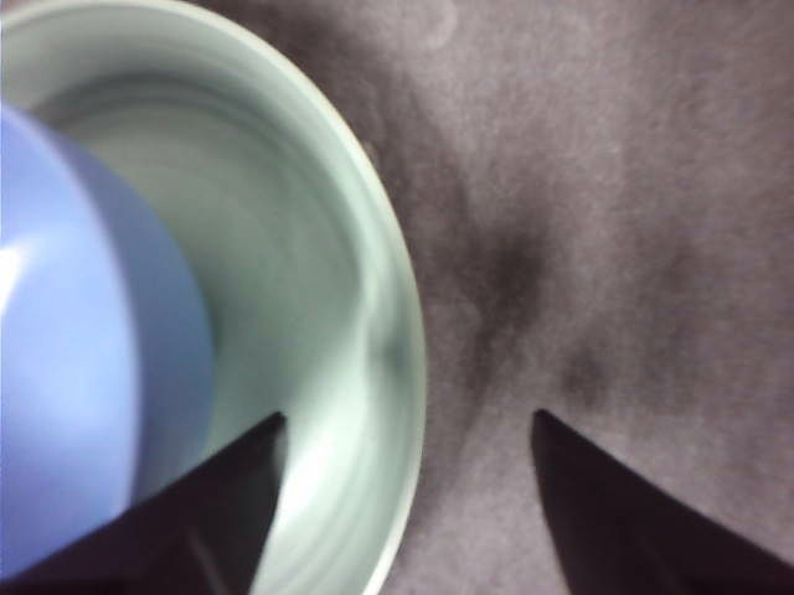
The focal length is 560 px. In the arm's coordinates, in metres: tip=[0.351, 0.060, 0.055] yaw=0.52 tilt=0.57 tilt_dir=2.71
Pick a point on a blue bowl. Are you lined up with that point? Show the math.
Blue bowl: at (108, 346)
Going straight down, the gripper lands at: (417, 427)
Offset right in the picture ~ -0.104 m
Offset up in the picture ~ 0.017 m
Picture right, in the arm's axes = (cos(yaw), sin(yaw)) = (cos(0.52), sin(0.52)) = (0.868, 0.497)
Picture up, in the arm's axes = (-sin(yaw), cos(yaw)) = (-0.497, 0.868)
Move = offset right * picture right + offset up * picture up = -0.104 * (0.868, 0.497) + 0.017 * (-0.497, 0.868) = (-0.099, -0.037) m
Goal = tip + move = (0.351, 0.060) + (-0.099, -0.037) = (0.252, 0.023) m
Distance to move = sqrt((-0.099)**2 + (-0.037)**2) = 0.106 m
Lined up (within 0.02 m)? 0.106 >= 0.02, so no
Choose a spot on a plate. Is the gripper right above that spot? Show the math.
Plate: at (266, 191)
Going straight down, the gripper lands at: (417, 427)
Offset right in the picture ~ -0.055 m
Offset up in the picture ~ 0.064 m
Picture right, in the arm's axes = (cos(yaw), sin(yaw)) = (cos(0.52), sin(0.52)) = (0.868, 0.497)
Picture up, in the arm's axes = (-sin(yaw), cos(yaw)) = (-0.497, 0.868)
Move = offset right * picture right + offset up * picture up = -0.055 * (0.868, 0.497) + 0.064 * (-0.497, 0.868) = (-0.080, 0.028) m
Goal = tip + move = (0.351, 0.060) + (-0.080, 0.028) = (0.271, 0.088) m
Distance to move = sqrt((-0.080)**2 + 0.028**2) = 0.085 m
Lined up (within 0.02 m)? 0.085 >= 0.02, so no
